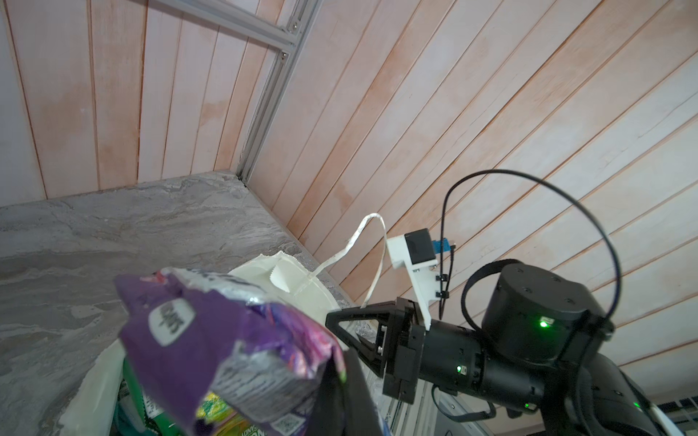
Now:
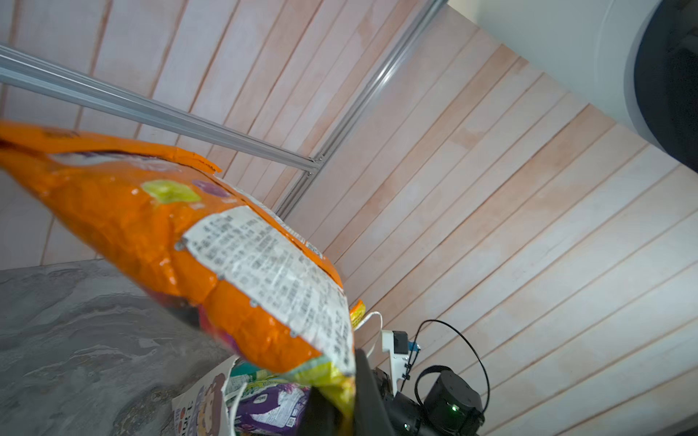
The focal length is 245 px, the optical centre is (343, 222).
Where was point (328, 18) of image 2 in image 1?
out of view
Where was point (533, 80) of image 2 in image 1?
out of view
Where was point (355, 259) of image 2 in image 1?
[362, 173]
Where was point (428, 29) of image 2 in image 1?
out of view
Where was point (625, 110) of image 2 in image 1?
out of view
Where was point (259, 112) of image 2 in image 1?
out of view
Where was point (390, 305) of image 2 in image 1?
[411, 225]
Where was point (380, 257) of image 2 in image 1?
[395, 164]
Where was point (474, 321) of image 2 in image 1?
[530, 232]
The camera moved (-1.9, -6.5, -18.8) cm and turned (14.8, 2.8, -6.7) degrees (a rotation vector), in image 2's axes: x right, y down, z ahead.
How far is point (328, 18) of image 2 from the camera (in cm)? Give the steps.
Same point in image 1: out of view, so can't triangulate
Depth by eye ~ 51.5 cm
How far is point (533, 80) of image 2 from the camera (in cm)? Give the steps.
Same point in image 1: out of view, so can't triangulate
Depth by eye ~ 58.7 cm
